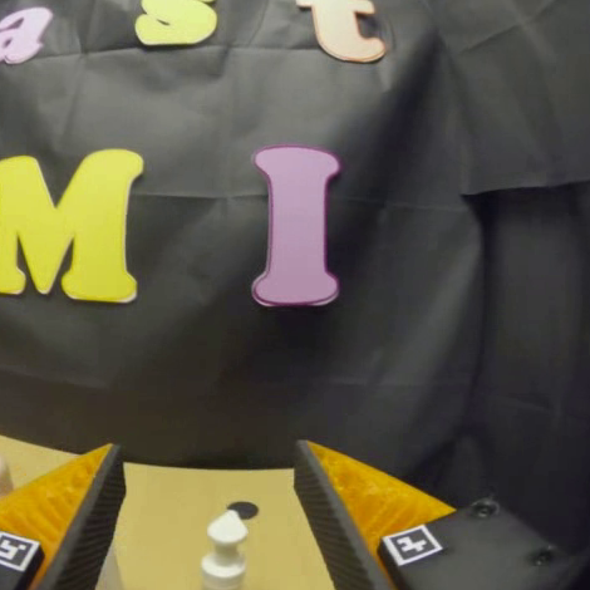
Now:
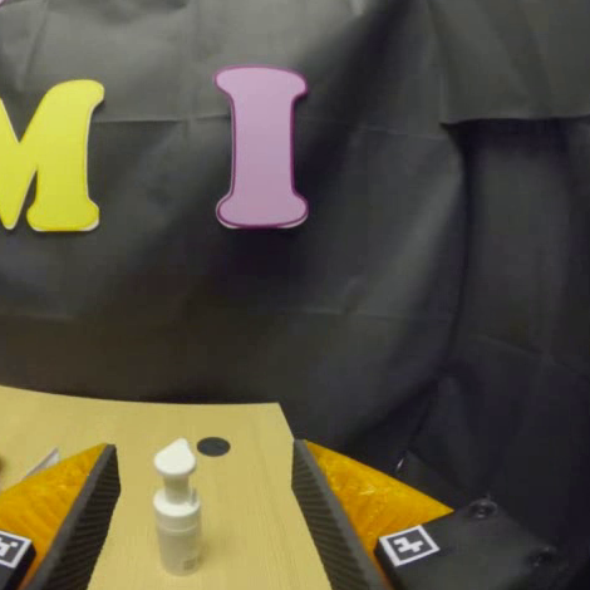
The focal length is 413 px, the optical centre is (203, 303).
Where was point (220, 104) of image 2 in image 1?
[257, 183]
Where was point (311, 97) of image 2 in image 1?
[344, 176]
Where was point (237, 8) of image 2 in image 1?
[273, 82]
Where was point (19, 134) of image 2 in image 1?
[55, 199]
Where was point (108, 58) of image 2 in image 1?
[146, 126]
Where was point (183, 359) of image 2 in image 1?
[214, 427]
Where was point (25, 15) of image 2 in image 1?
[61, 72]
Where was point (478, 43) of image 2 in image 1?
[499, 112]
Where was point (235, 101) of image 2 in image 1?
[272, 181]
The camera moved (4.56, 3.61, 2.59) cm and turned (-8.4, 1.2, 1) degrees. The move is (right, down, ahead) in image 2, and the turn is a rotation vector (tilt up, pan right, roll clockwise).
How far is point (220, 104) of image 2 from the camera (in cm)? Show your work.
Same point in image 1: (257, 183)
Lens distortion: too large to triangulate
Depth by eye ≈ 61.2 cm
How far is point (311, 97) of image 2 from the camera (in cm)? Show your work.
Same point in image 1: (344, 176)
Lens distortion: too large to triangulate
Depth by eye ≈ 60.1 cm
